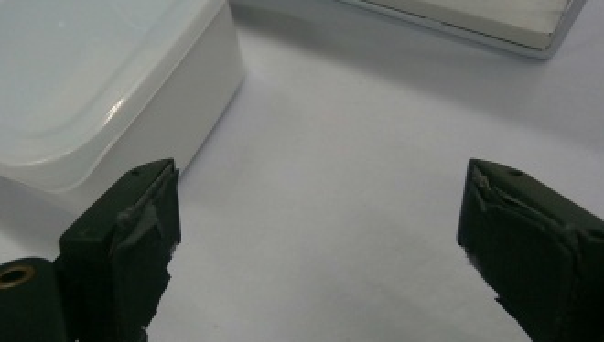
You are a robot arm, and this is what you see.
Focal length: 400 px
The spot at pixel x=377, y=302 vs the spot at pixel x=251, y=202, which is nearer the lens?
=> Comparing the spot at pixel x=377, y=302 with the spot at pixel x=251, y=202, the nearer to the camera is the spot at pixel x=377, y=302.
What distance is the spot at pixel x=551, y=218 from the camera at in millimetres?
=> The spot at pixel x=551, y=218 appears at a camera distance of 72 mm.
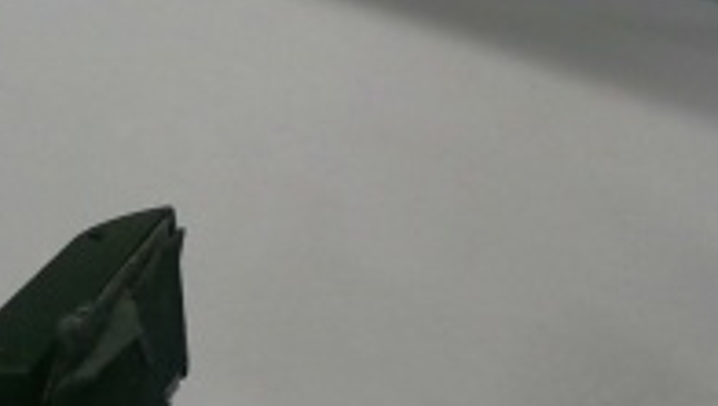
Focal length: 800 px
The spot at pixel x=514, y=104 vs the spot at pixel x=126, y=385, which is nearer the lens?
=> Comparing the spot at pixel x=514, y=104 with the spot at pixel x=126, y=385, the nearer to the camera is the spot at pixel x=126, y=385.
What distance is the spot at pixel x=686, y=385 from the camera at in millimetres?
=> The spot at pixel x=686, y=385 appears at a camera distance of 163 mm.
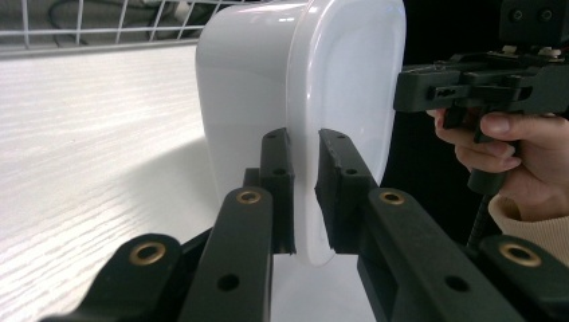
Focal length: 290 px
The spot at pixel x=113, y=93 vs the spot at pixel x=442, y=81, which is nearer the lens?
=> Comparing the spot at pixel x=113, y=93 with the spot at pixel x=442, y=81, the nearer to the camera is the spot at pixel x=442, y=81.
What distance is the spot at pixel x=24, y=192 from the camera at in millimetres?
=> The spot at pixel x=24, y=192 appears at a camera distance of 287 mm.
